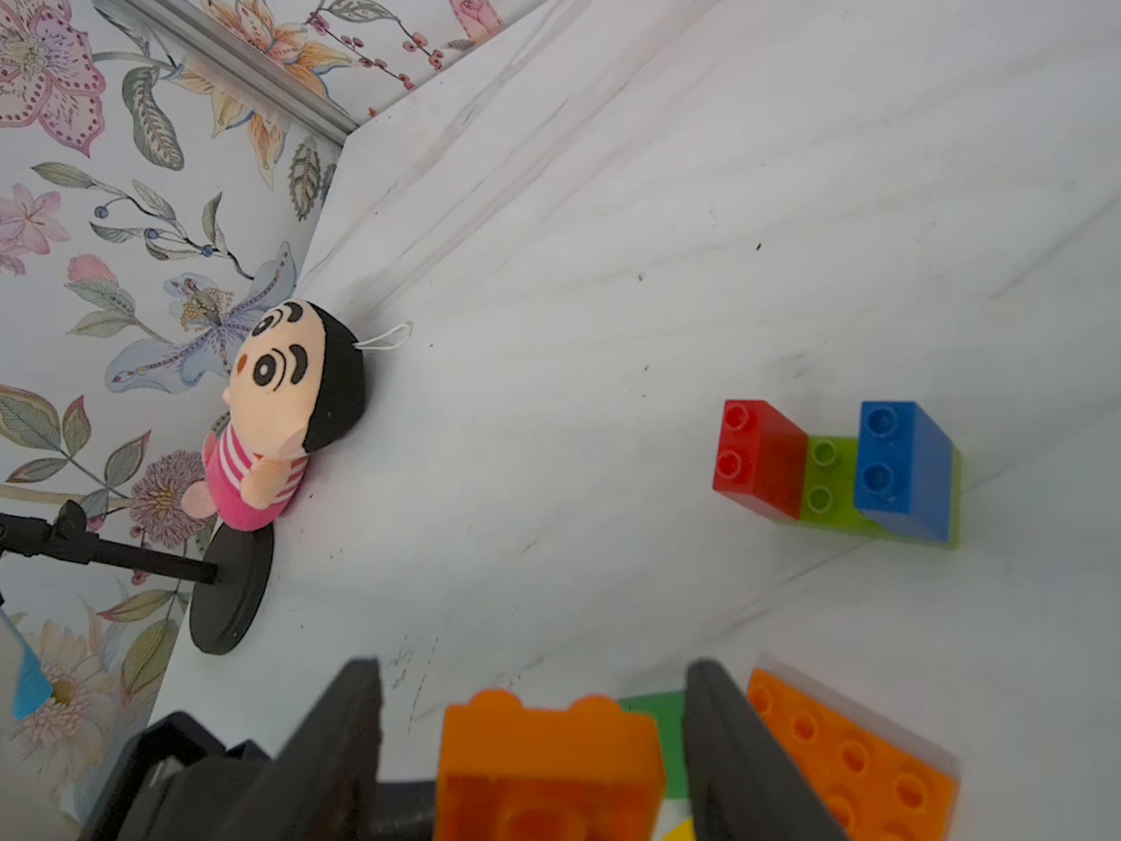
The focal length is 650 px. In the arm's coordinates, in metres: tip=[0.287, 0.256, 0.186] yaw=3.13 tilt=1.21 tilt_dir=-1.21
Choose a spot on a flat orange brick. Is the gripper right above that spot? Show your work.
Flat orange brick: at (856, 773)
Going straight down, the gripper lands at: (904, 765)
Offset right in the image: about -0.015 m
Offset up in the image: about -0.001 m
Image right, in the arm's axes = (cos(yaw), sin(yaw)) = (cos(3.13), sin(3.13)) = (-1.000, 0.012)
Image up, in the arm's axes = (-sin(yaw), cos(yaw)) = (-0.012, -1.000)
Move = offset right * image right + offset up * image up = -0.015 * (-1.000, 0.012) + (-0.001) * (-0.012, -1.000) = (0.015, 0.001) m
Goal = tip + move = (0.287, 0.256) + (0.015, 0.001) = (0.302, 0.257) m
Distance to move = sqrt(0.015^2 + 0.001^2) = 0.015 m
Lined up (within 0.02 m)? 0.015 < 0.02, so yes
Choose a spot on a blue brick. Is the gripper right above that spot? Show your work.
Blue brick: at (904, 475)
Going straight down, the gripper lands at: (904, 765)
Offset right in the image: about 0.030 m
Offset up in the image: about 0.063 m
Image right, in the arm's axes = (cos(yaw), sin(yaw)) = (cos(3.13), sin(3.13)) = (-1.000, 0.012)
Image up, in the arm's axes = (-sin(yaw), cos(yaw)) = (-0.012, -1.000)
Move = offset right * image right + offset up * image up = 0.030 * (-1.000, 0.012) + 0.063 * (-0.012, -1.000) = (-0.031, -0.063) m
Goal = tip + move = (0.287, 0.256) + (-0.031, -0.063) = (0.256, 0.193) m
Distance to move = sqrt((-0.031)^2 + (-0.063)^2) = 0.070 m
Lined up (within 0.02 m)? 0.070 >= 0.02, so no
